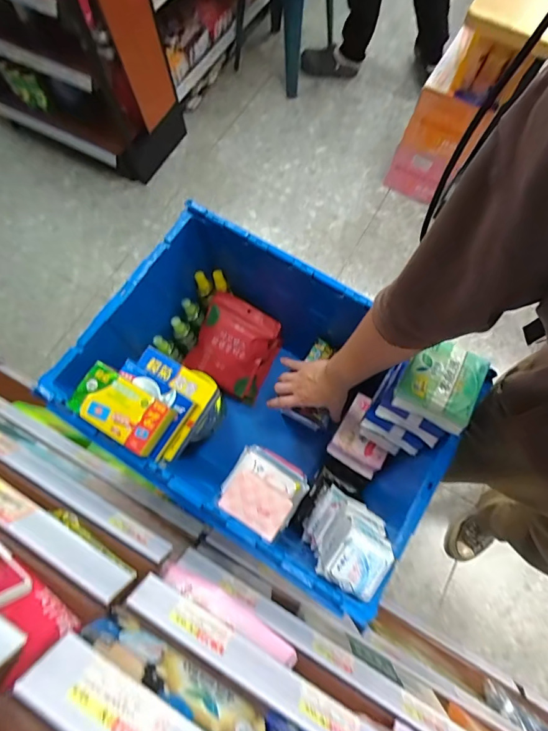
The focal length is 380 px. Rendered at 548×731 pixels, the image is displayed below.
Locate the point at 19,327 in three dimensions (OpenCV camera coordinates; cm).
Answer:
(-103.8, -15.6, 156.4)

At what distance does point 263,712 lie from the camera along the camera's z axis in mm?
351

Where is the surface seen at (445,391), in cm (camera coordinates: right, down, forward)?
(23.6, 3.6, 53.0)

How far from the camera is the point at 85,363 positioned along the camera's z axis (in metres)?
0.650

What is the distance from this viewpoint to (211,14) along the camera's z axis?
5.663 feet

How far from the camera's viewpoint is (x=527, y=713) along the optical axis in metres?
0.997

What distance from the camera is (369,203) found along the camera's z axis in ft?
5.927

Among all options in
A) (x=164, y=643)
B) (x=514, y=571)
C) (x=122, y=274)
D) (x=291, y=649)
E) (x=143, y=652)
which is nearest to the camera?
(x=143, y=652)

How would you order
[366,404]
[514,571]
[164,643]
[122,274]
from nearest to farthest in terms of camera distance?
1. [164,643]
2. [366,404]
3. [514,571]
4. [122,274]

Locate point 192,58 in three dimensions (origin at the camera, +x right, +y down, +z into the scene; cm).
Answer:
(-36.2, -136.8, 171.1)

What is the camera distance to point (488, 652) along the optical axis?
122.1 cm

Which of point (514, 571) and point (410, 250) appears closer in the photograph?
point (514, 571)

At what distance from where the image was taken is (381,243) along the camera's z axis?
5.590ft

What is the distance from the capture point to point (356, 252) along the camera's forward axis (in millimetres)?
1680

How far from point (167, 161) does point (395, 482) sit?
1.711m

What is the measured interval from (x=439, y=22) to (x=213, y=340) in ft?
6.382

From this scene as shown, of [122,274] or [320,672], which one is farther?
[122,274]

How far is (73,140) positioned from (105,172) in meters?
0.161

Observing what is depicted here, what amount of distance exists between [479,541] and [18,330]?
188.4 centimetres

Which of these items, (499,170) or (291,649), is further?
(291,649)

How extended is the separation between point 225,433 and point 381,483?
370mm

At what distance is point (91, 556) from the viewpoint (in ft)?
1.329

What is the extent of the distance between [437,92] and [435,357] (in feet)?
4.186
